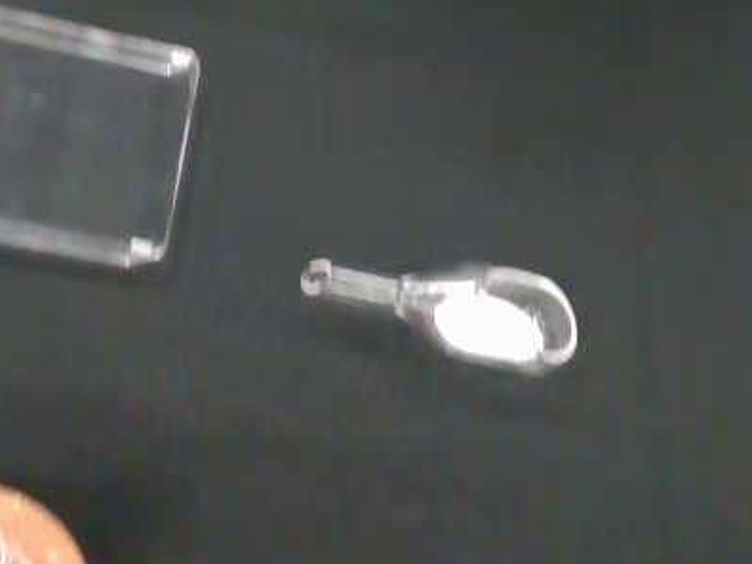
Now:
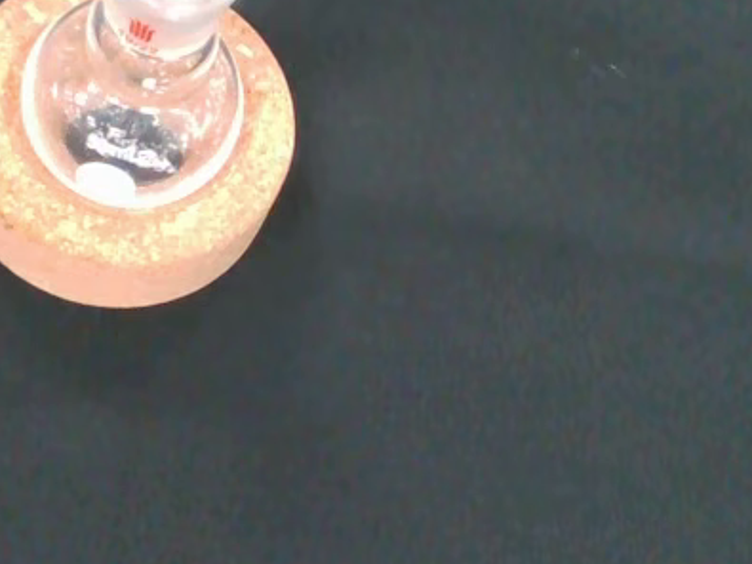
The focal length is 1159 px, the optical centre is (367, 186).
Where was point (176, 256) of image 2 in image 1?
out of view
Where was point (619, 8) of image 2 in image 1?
[428, 448]
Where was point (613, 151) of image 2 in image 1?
out of view
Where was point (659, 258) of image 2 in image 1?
out of view
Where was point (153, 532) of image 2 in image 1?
out of view
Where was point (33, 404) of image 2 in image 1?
out of view
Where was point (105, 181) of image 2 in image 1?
out of view
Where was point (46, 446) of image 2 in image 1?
out of view
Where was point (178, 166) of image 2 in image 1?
out of view
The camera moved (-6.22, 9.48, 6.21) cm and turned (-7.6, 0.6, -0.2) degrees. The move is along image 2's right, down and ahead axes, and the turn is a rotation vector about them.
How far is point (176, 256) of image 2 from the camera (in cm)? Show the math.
Match in image 1: out of view, so can't triangulate
Depth by eye ≈ 26.1 cm
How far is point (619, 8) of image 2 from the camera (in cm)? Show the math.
Match in image 1: (428, 448)
Lens distortion: small
With the camera's turn undone = (428, 448) rotated by (7.6, -0.6, 0.2) degrees = (414, 290)
Parallax in y = 290 - 8 = 282 px
Pixels from centre = 290 - 186 = 104 px
Depth = (focal length * move down - pixels from centre * move ahead) / parallax = (1159 * 9.48 - 104 * 6.21) / 282 = (10987.32 - 645.84) / 282 = 10341.48 / 282 = 36.7 cm
